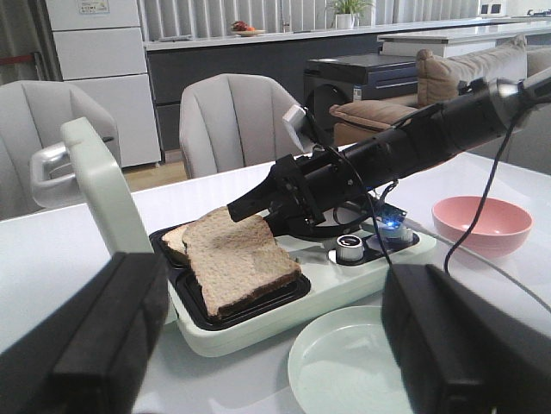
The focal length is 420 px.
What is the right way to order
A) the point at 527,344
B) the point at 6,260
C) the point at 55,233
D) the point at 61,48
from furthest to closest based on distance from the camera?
the point at 61,48, the point at 55,233, the point at 6,260, the point at 527,344

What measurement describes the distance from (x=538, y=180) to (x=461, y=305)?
93.1 centimetres

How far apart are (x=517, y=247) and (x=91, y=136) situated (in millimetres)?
557

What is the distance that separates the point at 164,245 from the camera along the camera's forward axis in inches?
22.45

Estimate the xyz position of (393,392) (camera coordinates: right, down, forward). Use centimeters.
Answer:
(11.1, 19.3, 40.4)

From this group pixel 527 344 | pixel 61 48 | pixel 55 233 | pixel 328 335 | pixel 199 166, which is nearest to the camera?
pixel 527 344

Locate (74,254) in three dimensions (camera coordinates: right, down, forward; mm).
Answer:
(-326, 107, 688)

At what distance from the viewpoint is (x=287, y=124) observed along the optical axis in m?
0.49

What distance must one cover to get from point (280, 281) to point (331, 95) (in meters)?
2.02

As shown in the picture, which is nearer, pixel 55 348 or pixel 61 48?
pixel 55 348

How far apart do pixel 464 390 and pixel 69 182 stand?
0.34 metres

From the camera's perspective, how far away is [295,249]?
21.62 inches

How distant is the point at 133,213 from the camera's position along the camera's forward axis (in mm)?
326

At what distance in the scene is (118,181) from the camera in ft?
1.04

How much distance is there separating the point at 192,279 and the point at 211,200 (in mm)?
361

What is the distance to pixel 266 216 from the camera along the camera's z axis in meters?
0.56

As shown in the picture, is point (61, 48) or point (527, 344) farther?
point (61, 48)

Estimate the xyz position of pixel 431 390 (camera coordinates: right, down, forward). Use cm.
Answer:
(2.9, 3.8, 8.0)

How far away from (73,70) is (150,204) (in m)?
2.56

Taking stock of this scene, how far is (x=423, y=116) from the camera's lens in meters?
0.46

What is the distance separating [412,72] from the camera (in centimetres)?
240.6

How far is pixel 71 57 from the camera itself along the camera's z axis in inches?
115.27

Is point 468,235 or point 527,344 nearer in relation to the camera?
point 527,344
